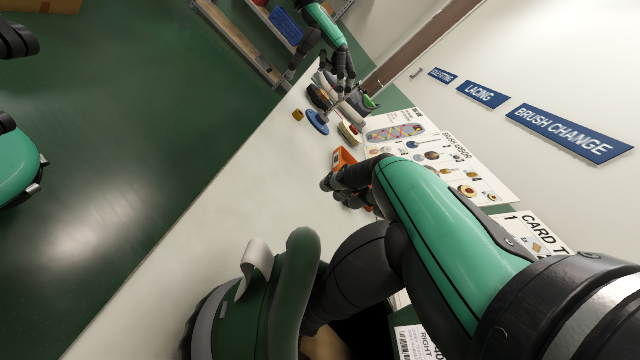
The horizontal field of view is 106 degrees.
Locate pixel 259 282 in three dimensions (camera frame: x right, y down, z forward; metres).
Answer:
(-0.034, 0.058, 0.138)

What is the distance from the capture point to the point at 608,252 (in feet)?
1.335

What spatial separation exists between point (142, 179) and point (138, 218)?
20.6cm

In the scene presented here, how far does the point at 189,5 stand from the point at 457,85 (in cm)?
289.2

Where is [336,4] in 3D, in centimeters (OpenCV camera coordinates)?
(19.5, -207.7, 286.4)

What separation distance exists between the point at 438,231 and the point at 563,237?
582 millimetres

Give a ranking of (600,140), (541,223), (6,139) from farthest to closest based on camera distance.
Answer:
1. (6,139)
2. (600,140)
3. (541,223)

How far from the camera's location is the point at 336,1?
2.849m

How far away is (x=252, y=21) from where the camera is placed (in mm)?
3020

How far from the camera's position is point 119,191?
1012mm

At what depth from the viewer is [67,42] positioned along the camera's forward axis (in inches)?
48.83

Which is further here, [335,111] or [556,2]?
[556,2]

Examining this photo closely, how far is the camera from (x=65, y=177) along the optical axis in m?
0.900

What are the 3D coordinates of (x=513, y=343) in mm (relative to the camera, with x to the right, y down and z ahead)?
(40, 34, 51)

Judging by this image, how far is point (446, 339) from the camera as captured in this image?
0.068 meters

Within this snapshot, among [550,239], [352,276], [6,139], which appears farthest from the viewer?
[6,139]

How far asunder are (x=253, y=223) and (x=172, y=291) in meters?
0.109

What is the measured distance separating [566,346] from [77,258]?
115.2cm

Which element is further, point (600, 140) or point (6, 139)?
point (6, 139)

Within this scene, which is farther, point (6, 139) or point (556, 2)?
point (556, 2)

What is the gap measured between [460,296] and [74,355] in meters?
0.188

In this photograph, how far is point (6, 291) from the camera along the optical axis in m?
0.654

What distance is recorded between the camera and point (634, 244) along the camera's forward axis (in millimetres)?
392
